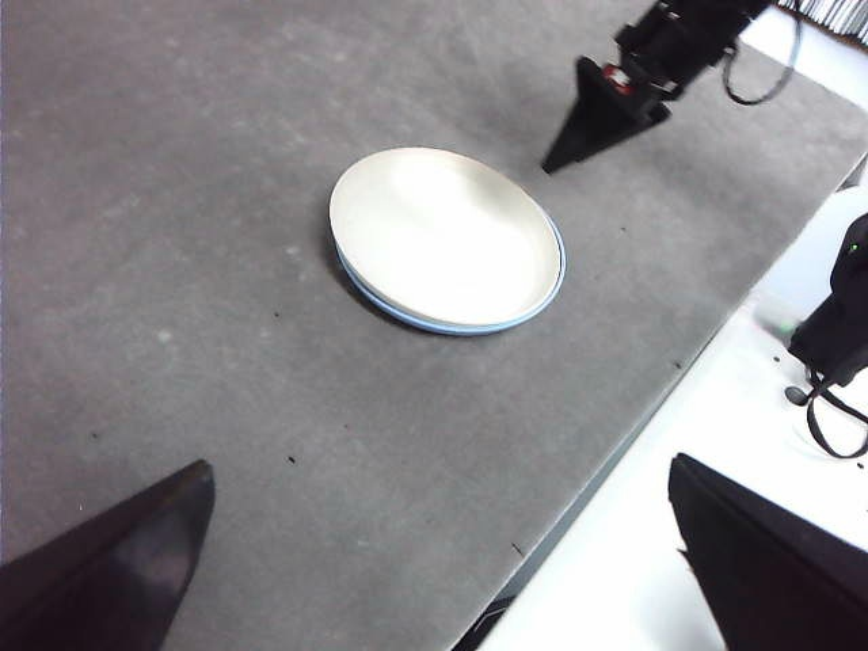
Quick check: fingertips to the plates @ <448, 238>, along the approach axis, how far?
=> 44.0 centimetres
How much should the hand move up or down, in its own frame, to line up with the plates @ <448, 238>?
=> down by 4.8 centimetres
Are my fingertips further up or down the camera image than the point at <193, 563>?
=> up
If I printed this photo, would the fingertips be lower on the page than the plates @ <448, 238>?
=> yes
